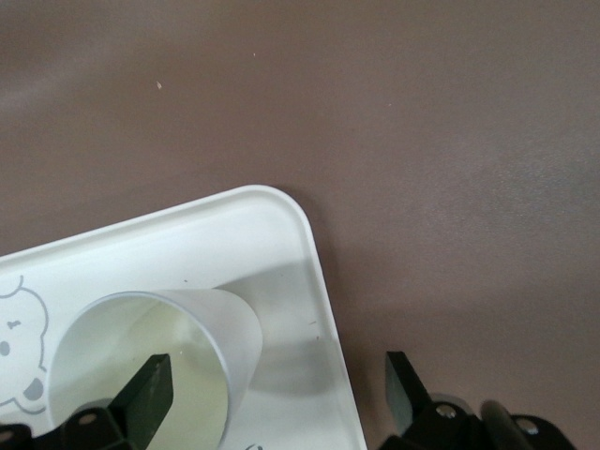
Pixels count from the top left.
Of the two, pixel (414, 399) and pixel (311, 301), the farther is pixel (311, 301).
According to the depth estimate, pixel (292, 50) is 0.218 m from the camera.
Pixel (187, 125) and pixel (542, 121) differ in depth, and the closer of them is pixel (542, 121).
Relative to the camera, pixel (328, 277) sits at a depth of 0.210 m.
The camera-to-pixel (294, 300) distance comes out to 0.209 m.
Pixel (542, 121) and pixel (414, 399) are 0.168 m apart.
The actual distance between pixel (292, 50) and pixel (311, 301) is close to 0.150 m.
